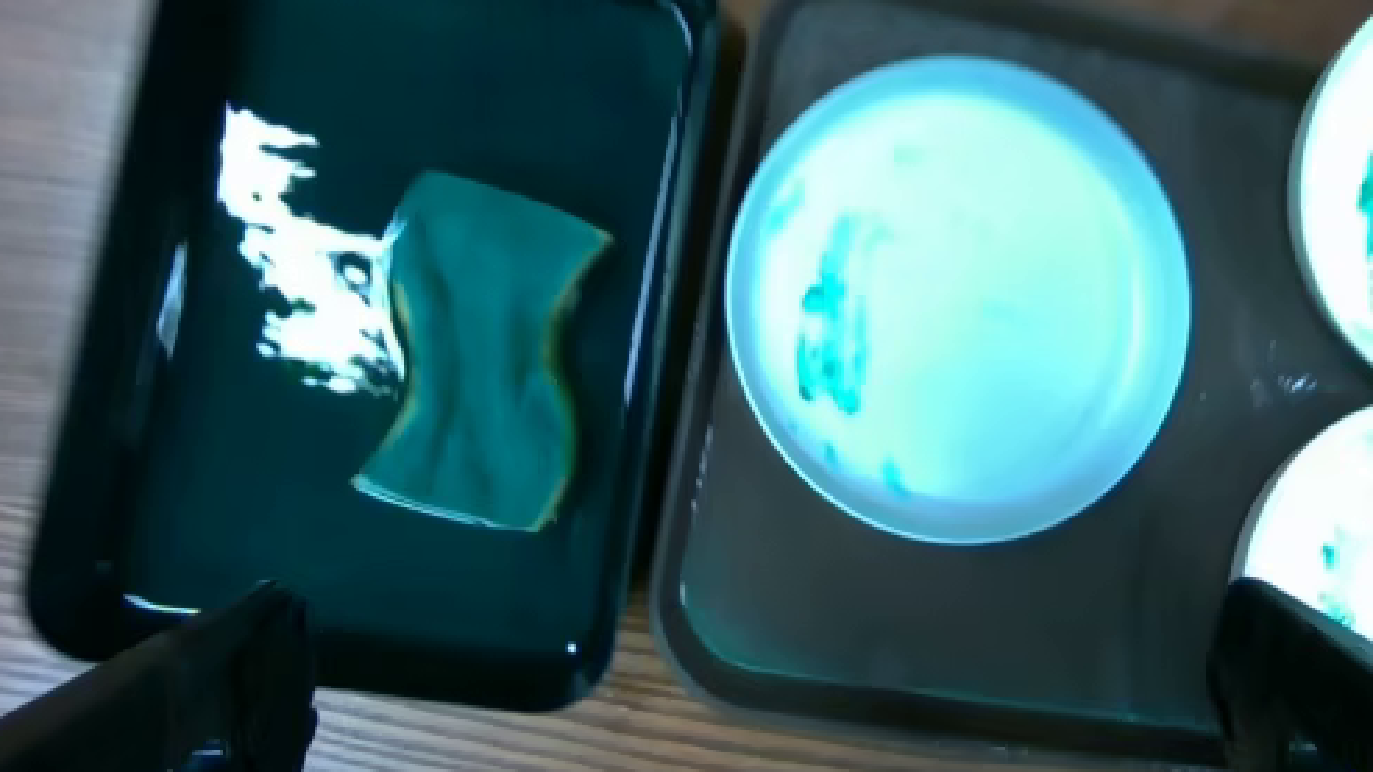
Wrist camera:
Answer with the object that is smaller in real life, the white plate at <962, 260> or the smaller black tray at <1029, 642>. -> The white plate.
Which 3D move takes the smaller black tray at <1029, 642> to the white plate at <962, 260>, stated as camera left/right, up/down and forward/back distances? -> Left by 1 inch, up by 6 inches, forward by 0 inches.
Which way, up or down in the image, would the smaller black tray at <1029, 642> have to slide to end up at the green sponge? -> Up.
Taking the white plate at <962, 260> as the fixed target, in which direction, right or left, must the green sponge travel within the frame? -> Right.
